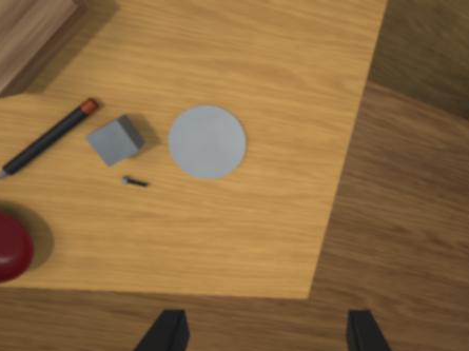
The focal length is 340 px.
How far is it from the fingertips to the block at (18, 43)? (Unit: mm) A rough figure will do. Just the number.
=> 320
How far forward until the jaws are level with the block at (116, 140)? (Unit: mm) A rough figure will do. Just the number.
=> 227
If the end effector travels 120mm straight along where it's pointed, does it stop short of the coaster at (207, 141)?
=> Yes
